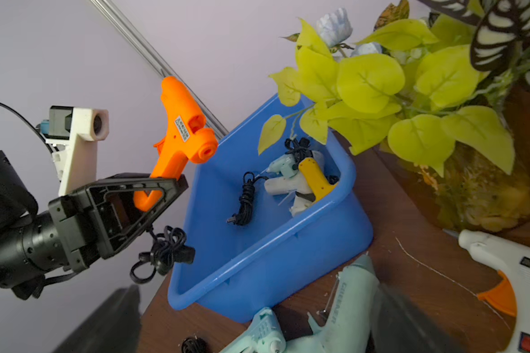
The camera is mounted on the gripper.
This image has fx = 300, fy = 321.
Should the robot move its gripper left or right to get away from the orange glue gun at (189, 142)?
a: left b: right
b: right
The vase at (474, 198) must be brought in line with the gripper. Does it move left or right in the image?
a: right b: left
b: left
Judging by the image, which way, down or up, should the orange glue gun at (189, 142) go to reach the vase at (474, 198)?
a: up b: down
b: down
